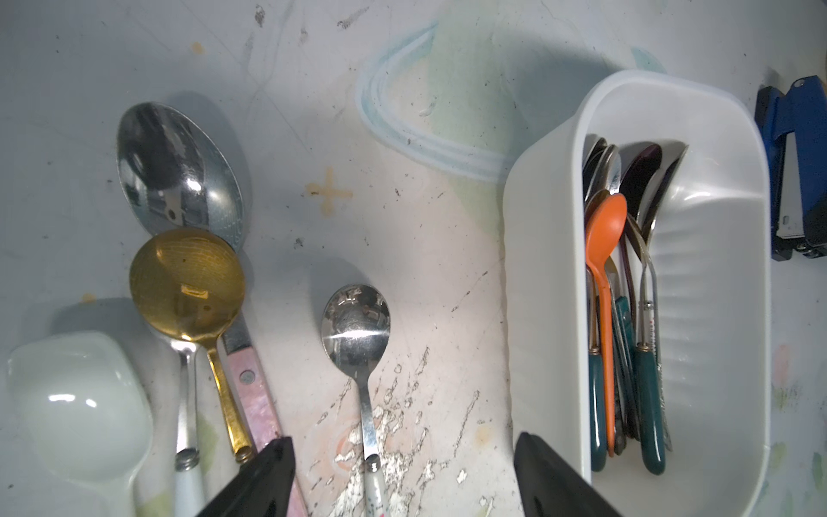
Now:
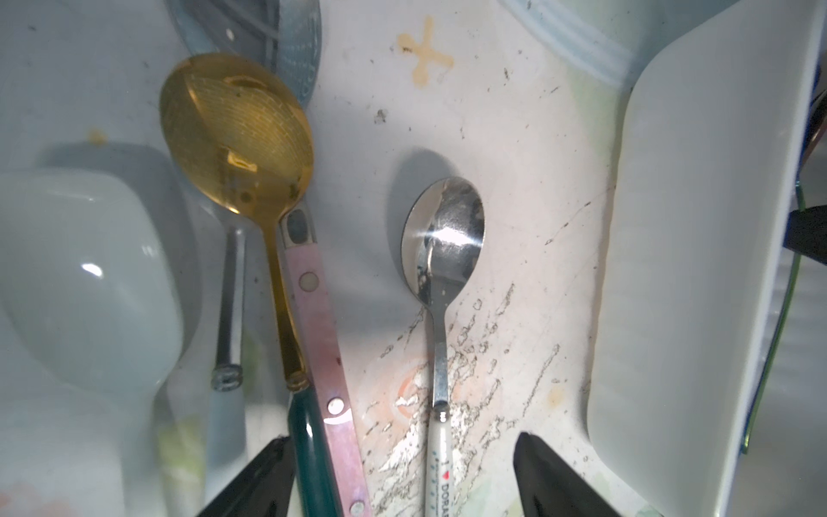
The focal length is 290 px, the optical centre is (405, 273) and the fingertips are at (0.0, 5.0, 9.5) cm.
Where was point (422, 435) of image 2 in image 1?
[361, 484]
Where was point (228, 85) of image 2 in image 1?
[177, 252]
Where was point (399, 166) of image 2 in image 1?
[318, 275]
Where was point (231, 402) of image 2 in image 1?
[191, 478]
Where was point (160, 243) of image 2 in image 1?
[133, 370]
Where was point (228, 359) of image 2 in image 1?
[186, 445]
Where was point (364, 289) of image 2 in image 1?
[298, 371]
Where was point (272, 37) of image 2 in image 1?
[204, 212]
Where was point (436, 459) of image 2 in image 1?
[371, 504]
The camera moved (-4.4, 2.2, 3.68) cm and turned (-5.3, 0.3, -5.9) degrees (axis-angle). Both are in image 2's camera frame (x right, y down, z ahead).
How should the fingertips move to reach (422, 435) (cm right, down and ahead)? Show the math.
Match in image 1: (361, 484)
Lens distortion: small
Corrected for the turn = (361, 484) rotated by (5.3, -0.3, 5.9) degrees = (343, 440)
Shift in x = 343 − 422 = -79 px
Pixels from centre = 343 − 405 = -62 px
Depth = (focal length × move right − pixels from centre × move ahead) / shift = (290 × (-4.4) − (-62) × 3.68) / (-79) = (-1276 − (-228.16)) / (-79) = -1047.84 / (-79) = 13.3 cm
Right of the camera ≈ 0.8 cm
Down from the camera ≈ 6.9 cm
Offset = (right, down, depth) − fingertips = (0.8, 6.9, 13.3) − (0.0, 5.0, 9.5) = (0.8, 1.9, 3.8) cm
Is that point where the fingertips would close? no
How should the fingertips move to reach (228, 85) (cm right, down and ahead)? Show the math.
Match in image 1: (177, 252)
Lens distortion: small, but non-square pixels can throw off triangulation
Estimated depth ≈ 8.2 cm
Right of the camera ≈ -5.0 cm
Down from the camera ≈ -5.0 cm
Offset = (right, down, depth) − fingertips = (-5.0, -5.0, 8.2) − (0.0, 5.0, 9.5) = (-5.0, -10.0, -1.3) cm
Is that point where the fingertips would close? no
